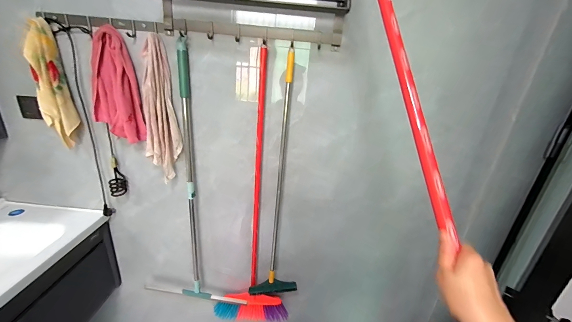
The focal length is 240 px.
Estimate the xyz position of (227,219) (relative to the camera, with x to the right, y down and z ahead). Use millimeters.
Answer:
(-256, 253, 1060)

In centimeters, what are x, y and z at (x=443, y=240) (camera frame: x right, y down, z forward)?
(22.2, 11.1, 34.3)

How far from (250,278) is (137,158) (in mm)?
720

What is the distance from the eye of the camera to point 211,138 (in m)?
0.958

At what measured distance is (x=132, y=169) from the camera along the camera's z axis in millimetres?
1005

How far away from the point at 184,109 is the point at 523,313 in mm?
1027

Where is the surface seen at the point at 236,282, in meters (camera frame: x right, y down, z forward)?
(-0.232, 0.564, 1.135)

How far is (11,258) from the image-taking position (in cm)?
90.5

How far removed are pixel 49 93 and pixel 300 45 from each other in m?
0.867

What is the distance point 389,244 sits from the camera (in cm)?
116.9

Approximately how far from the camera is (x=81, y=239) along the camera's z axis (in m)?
0.927

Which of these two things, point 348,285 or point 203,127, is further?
point 348,285

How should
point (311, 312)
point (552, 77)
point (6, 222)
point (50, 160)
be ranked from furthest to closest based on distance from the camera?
point (311, 312)
point (50, 160)
point (6, 222)
point (552, 77)

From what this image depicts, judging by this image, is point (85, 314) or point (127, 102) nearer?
point (127, 102)

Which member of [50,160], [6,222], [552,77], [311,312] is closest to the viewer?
[552,77]

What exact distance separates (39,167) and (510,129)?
1864mm

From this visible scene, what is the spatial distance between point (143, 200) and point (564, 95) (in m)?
1.566

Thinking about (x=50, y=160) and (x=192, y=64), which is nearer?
(x=192, y=64)

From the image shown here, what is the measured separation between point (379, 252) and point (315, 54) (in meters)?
0.966

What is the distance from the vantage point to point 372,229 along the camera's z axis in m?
1.175

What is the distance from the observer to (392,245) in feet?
3.813

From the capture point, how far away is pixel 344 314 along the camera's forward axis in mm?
1274

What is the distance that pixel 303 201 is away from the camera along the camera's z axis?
3.783 ft
